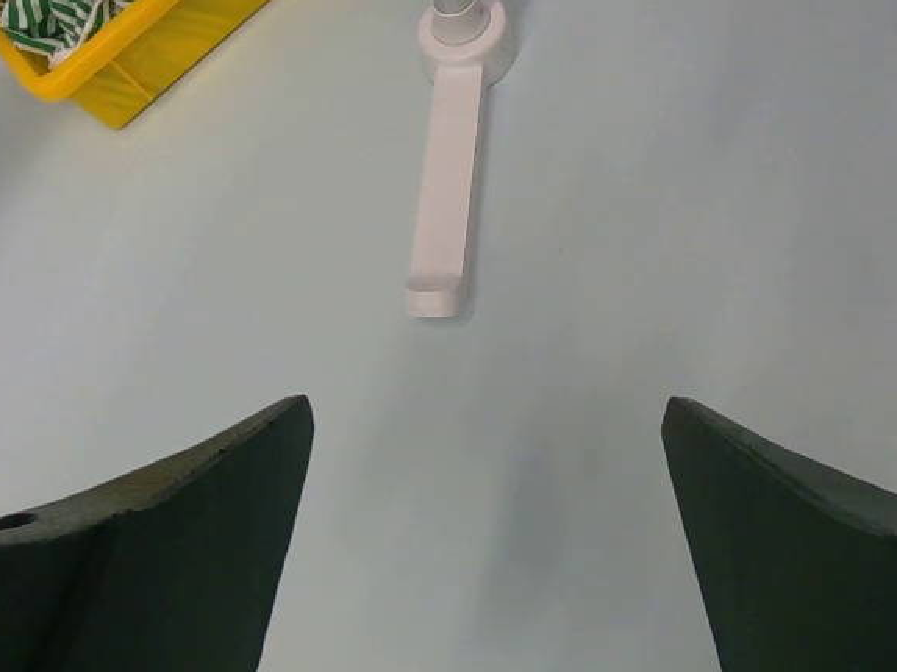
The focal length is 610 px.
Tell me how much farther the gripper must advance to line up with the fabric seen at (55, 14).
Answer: 0.316 m.
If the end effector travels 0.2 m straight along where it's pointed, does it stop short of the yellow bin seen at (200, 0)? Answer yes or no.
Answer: Yes.
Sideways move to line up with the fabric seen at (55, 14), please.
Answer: Left 0.272 m.
